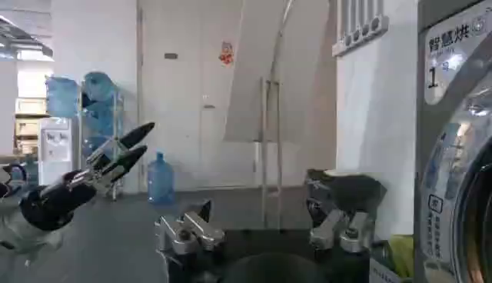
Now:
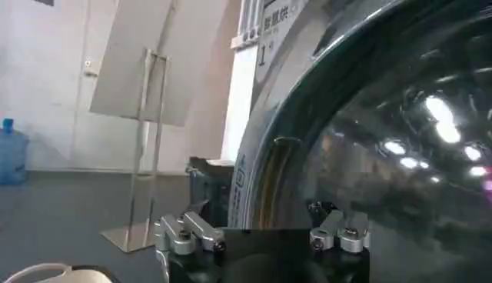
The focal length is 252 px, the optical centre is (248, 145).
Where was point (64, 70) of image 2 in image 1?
[188, 107]
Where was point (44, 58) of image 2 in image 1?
[175, 101]
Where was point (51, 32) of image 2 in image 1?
[177, 79]
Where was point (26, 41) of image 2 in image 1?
[162, 91]
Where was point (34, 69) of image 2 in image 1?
[169, 111]
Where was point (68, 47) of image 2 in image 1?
[189, 87]
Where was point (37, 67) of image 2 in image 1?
[171, 109]
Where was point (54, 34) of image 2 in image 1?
[179, 80]
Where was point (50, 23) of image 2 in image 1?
[175, 72]
